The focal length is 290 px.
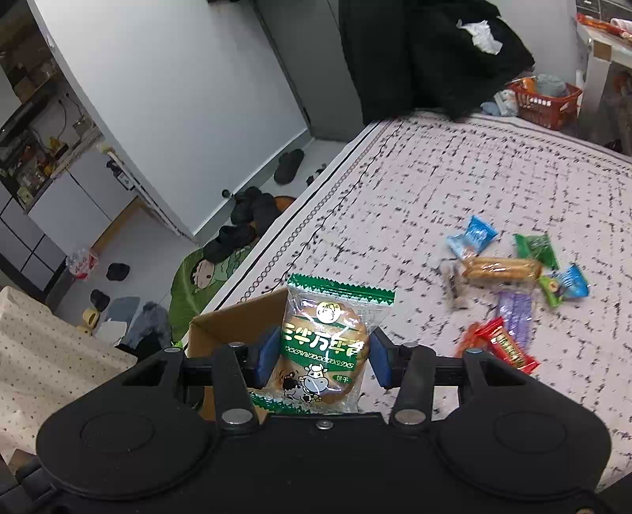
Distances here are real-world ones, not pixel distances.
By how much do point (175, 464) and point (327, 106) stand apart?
1561 millimetres

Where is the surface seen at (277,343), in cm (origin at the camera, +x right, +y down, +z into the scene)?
(-2.1, 3.6, 12.5)

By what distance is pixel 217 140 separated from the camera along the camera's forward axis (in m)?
1.222

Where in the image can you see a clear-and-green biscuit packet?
(328, 340)

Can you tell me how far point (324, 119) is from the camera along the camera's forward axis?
57.55 inches

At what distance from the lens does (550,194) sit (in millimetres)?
342

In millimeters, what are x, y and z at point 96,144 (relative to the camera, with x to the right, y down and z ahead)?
(-1695, -862, 1569)

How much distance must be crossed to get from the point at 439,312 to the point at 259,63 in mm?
1433

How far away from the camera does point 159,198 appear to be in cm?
114.8

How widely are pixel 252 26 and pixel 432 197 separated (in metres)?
1.334

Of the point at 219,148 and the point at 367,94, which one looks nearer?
the point at 367,94

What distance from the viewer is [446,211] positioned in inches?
15.79

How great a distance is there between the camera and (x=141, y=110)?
0.904 m

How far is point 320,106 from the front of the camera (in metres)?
1.394

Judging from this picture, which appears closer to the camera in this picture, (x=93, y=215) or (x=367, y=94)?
(x=367, y=94)

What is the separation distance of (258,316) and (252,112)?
4.197 ft

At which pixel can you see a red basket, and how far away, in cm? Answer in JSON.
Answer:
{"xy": [547, 101], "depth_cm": 38.7}

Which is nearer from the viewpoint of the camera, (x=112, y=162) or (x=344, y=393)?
(x=344, y=393)

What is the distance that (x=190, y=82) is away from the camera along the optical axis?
1.008 m
